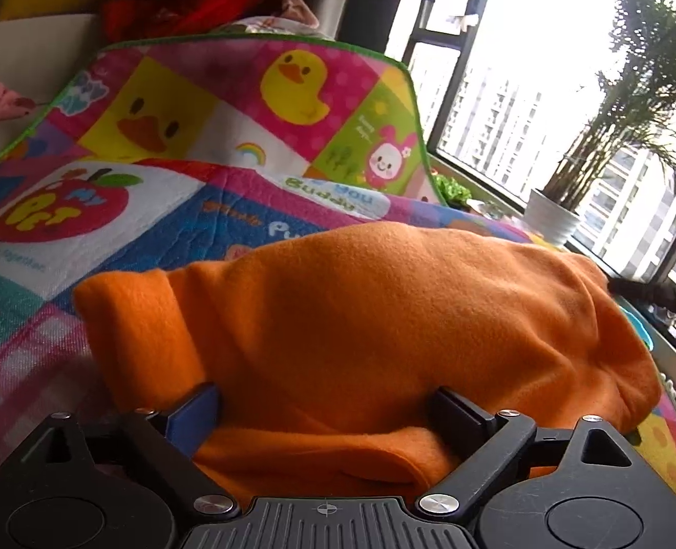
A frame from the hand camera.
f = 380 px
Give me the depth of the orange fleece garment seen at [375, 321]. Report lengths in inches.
5.4
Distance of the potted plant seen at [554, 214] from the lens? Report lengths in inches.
64.7
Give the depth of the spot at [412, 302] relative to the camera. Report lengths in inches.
5.7
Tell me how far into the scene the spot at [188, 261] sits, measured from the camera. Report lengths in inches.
9.5
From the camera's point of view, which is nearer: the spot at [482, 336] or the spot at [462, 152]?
spot at [482, 336]
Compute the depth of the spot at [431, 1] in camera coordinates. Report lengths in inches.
100.2
